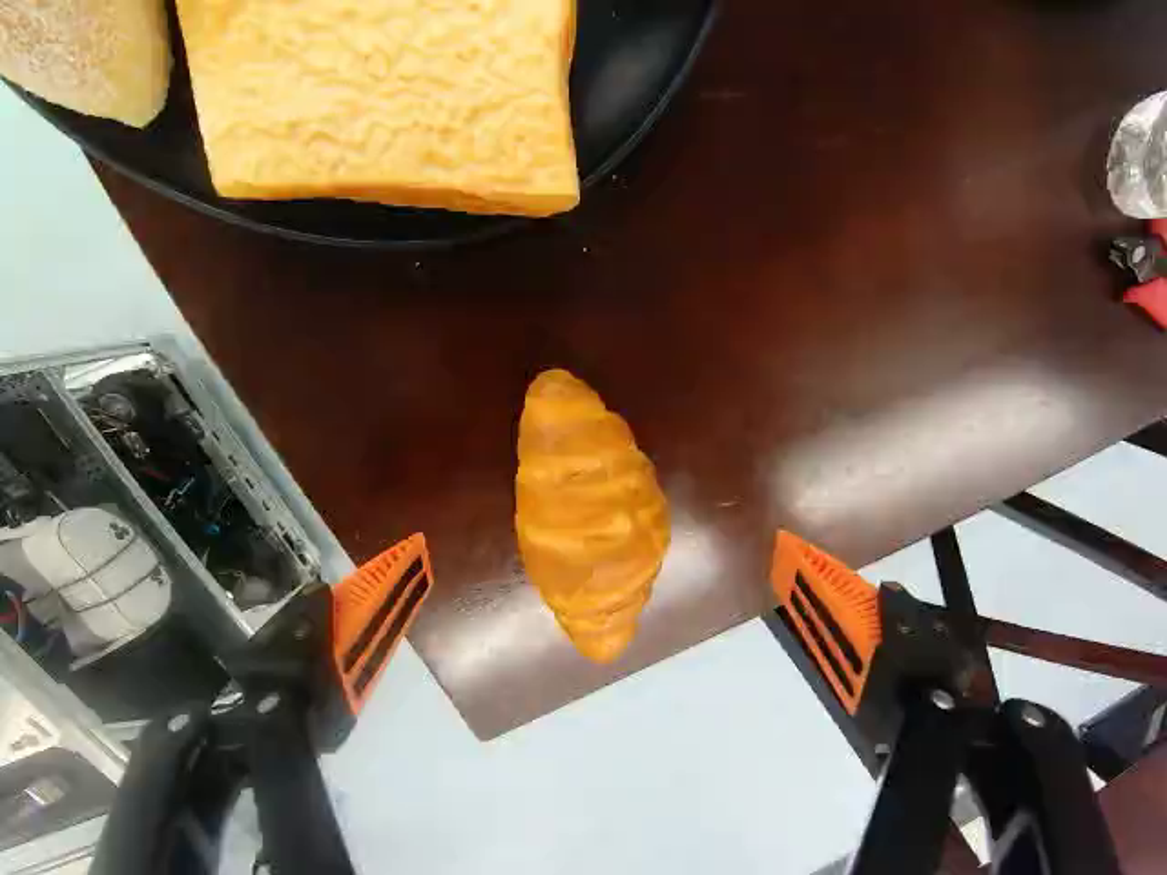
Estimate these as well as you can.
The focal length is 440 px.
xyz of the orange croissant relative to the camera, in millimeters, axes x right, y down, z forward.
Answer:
(-6, 23, 170)
